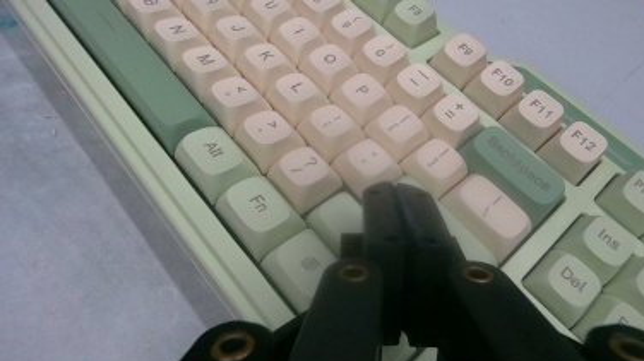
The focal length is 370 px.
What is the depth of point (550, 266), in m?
0.11
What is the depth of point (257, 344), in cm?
5.8
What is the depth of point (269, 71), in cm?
13.3
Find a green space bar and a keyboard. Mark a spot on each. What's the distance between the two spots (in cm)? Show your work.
Green space bar: pixel (166, 106), depth ≈ 11.9 cm
Keyboard: pixel (268, 105), depth ≈ 12.8 cm
Difference across the image ≈ 3.0 cm
Depth difference = 12.8 - 11.9 = 0.9 cm
Total distance = √(difference across the image² + depth difference²) = √(3.0² + 0.9²) = 3.1 cm
